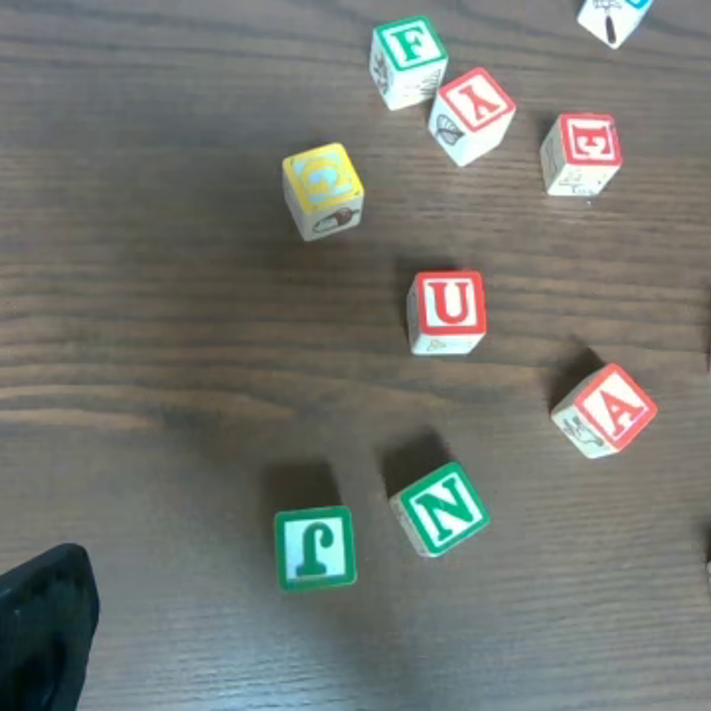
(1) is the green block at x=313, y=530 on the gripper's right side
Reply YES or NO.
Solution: NO
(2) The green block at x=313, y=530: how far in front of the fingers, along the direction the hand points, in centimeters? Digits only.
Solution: 12.6
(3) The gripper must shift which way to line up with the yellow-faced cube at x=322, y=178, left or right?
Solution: left
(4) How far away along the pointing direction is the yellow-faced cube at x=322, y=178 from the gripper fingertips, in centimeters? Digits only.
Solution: 23.1
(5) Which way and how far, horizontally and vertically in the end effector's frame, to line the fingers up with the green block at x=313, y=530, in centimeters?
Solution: left 3.5, down 10.0
